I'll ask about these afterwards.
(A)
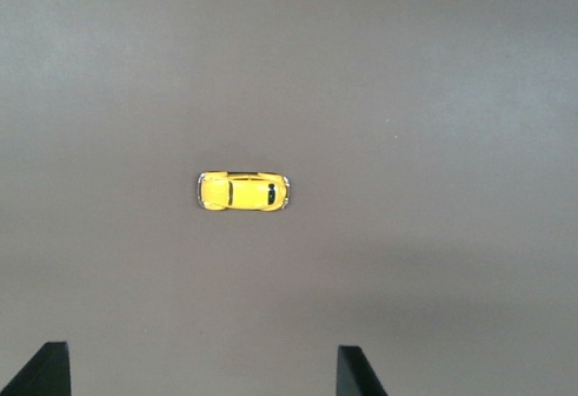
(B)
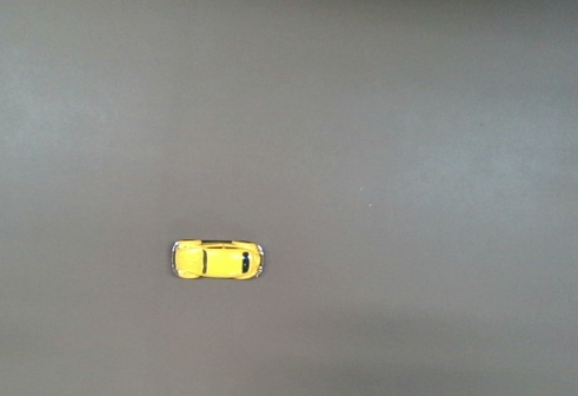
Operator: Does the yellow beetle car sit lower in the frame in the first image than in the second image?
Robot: No.
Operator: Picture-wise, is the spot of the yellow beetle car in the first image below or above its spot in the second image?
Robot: Above.
